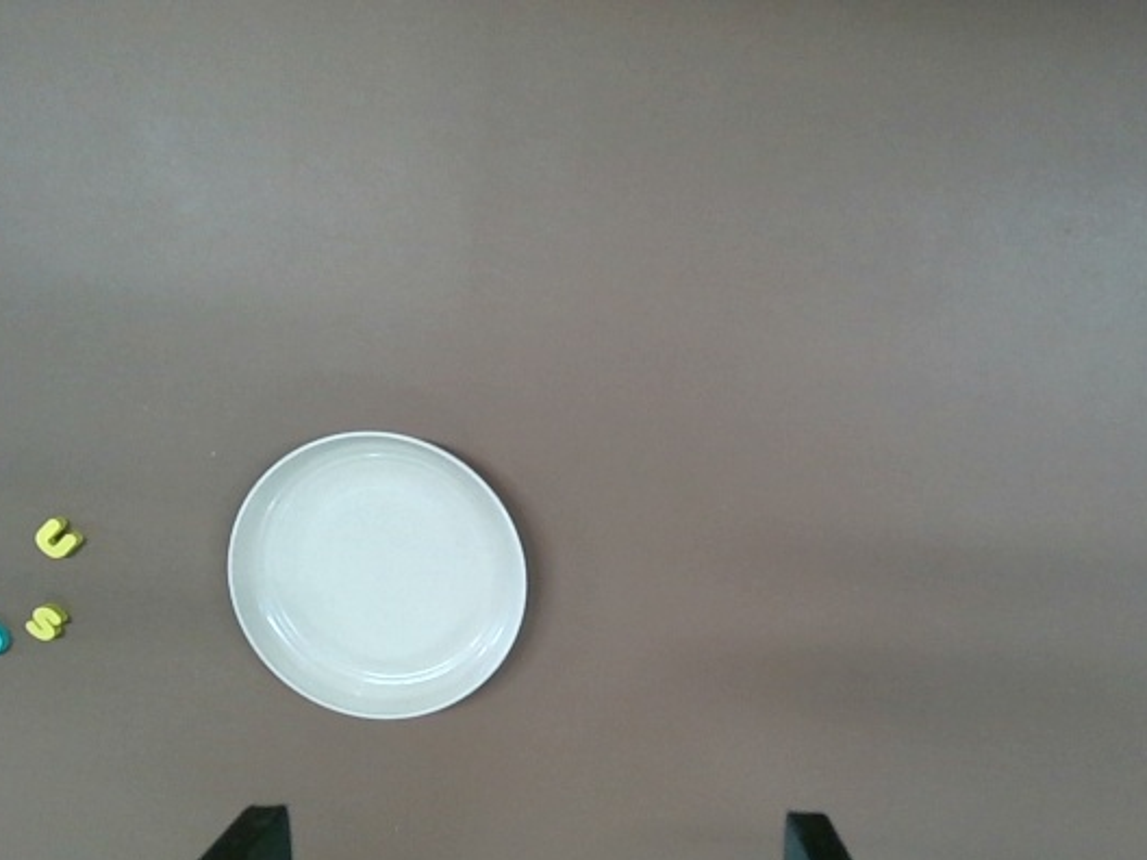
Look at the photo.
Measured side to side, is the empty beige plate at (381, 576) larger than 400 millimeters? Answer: no
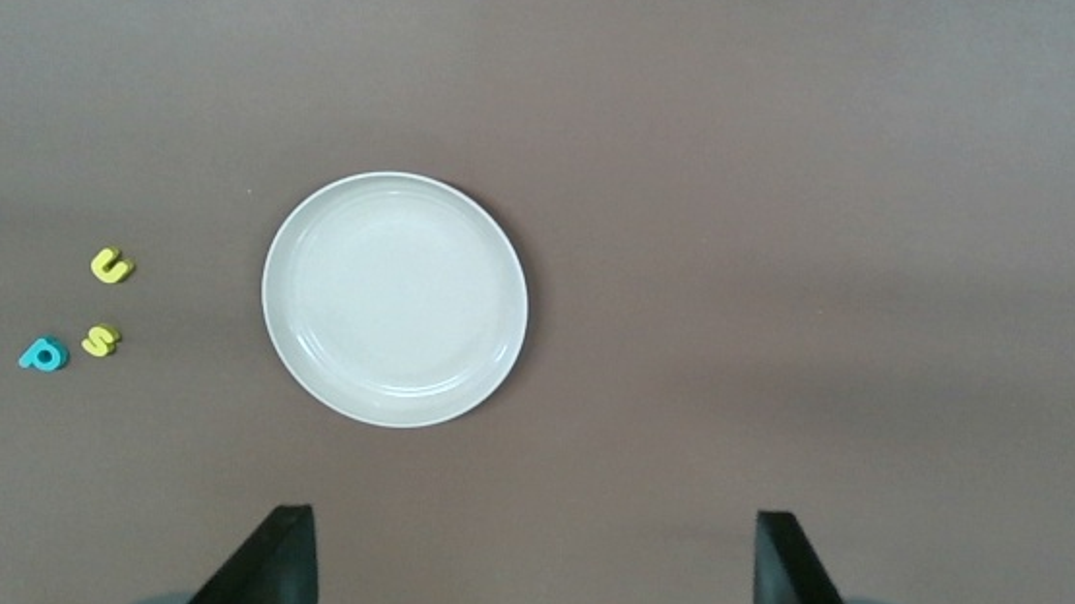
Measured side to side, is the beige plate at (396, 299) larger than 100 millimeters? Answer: yes
